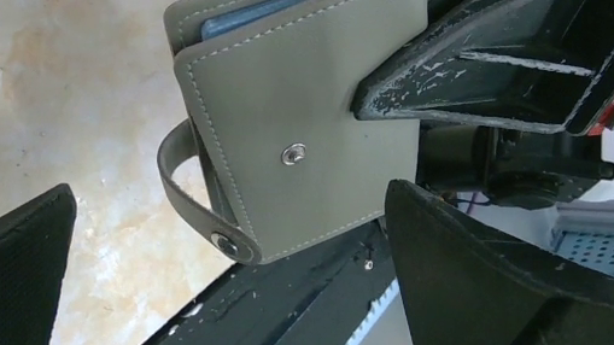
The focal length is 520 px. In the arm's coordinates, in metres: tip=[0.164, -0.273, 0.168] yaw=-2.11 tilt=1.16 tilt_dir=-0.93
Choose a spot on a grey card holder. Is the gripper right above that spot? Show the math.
Grey card holder: pixel (279, 40)
Where the gripper would land: (33, 196)
Error right in the image: about -0.002 m
Error up in the image: about 0.040 m
Image right, in the arm's axes = (cos(yaw), sin(yaw)) = (cos(-2.11), sin(-2.11)) = (-0.513, -0.858)
Image up, in the arm's axes = (-sin(yaw), cos(yaw)) = (0.858, -0.513)
Move = error right * image right + error up * image up = -0.002 * (-0.513, -0.858) + 0.040 * (0.858, -0.513) = (0.035, -0.019) m
Goal = tip + move = (0.164, -0.273) + (0.035, -0.019) = (0.199, -0.292) m
Distance to move = sqrt(0.035^2 + (-0.019)^2) = 0.040 m
Lined up (within 0.02 m)? 0.040 >= 0.02, so no
